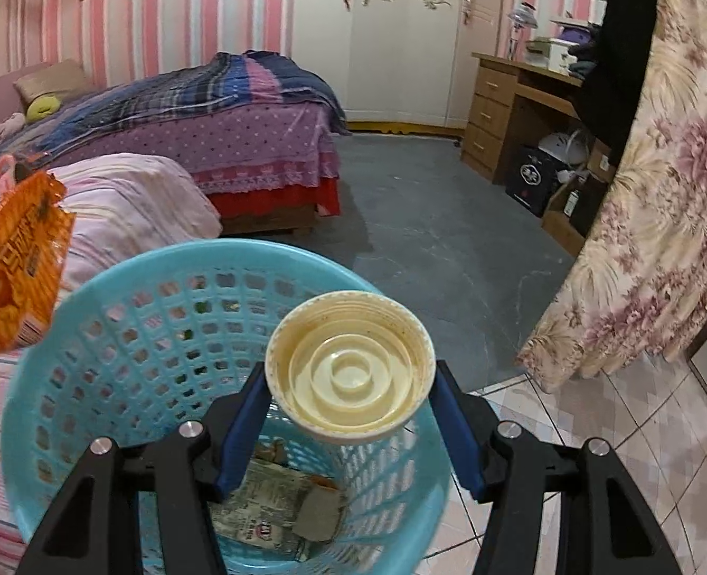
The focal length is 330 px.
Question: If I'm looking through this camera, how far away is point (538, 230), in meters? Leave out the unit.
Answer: 1.32

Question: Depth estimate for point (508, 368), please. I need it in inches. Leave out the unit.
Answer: 30

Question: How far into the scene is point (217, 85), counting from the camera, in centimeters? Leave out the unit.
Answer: 78

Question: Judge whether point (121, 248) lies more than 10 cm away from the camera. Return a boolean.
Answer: True

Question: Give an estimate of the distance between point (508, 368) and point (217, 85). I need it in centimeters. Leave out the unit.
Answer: 114

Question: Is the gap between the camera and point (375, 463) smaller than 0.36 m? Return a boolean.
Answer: True

